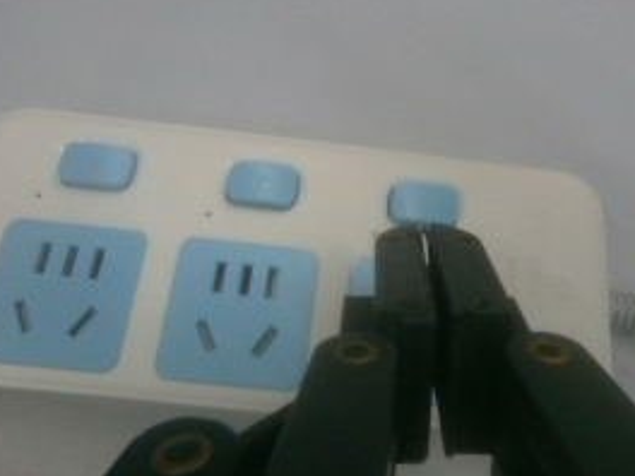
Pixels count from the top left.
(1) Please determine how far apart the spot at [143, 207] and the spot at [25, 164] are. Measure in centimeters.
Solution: 3.3 cm
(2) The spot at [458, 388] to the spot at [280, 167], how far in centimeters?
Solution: 8.0 cm
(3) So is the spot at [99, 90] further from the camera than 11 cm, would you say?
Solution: yes
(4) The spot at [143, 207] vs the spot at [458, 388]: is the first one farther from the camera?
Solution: yes
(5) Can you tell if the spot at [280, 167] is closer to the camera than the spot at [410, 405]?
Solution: no
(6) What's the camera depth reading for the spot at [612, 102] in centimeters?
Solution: 18.2 cm
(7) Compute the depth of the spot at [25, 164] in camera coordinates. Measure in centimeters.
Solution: 14.2 cm
